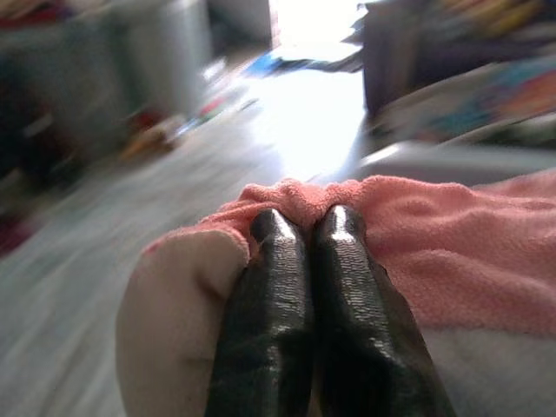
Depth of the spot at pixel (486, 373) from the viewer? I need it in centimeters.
7.4cm

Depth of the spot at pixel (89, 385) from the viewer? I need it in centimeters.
82.7cm

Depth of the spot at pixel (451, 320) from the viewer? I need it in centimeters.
8.1cm

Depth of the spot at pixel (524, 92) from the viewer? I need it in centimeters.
114.5cm

